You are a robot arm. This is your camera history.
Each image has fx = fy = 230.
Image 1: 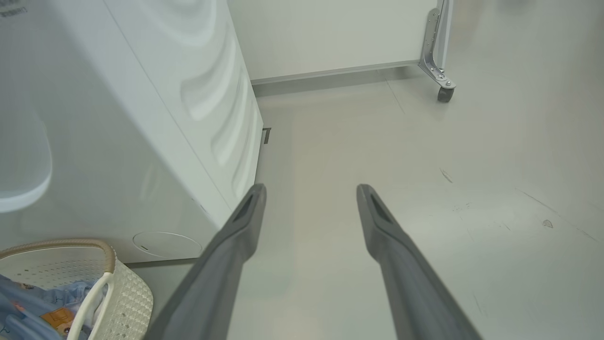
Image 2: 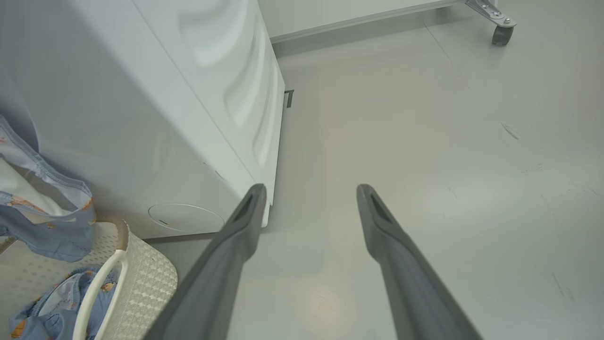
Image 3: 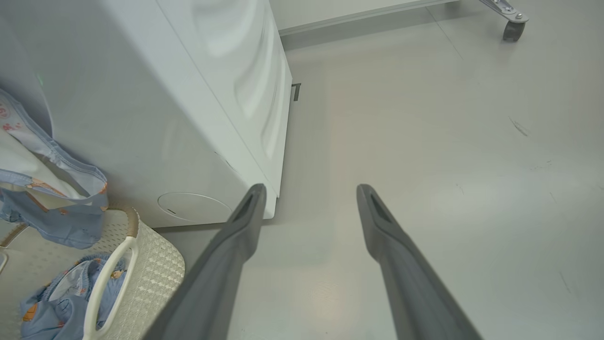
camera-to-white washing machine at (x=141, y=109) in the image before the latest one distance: 19.1 centimeters
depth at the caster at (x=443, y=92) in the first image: 67.7 centimeters
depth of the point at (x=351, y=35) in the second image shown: 78.6 centimeters
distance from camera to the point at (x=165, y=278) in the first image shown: 43.6 centimeters
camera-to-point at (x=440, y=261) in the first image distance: 38.6 centimeters
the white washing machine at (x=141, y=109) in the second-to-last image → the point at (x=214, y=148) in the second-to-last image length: 7.6 centimeters
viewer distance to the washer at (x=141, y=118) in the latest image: 21.3 centimeters
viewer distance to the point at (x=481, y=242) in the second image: 30.8 centimeters
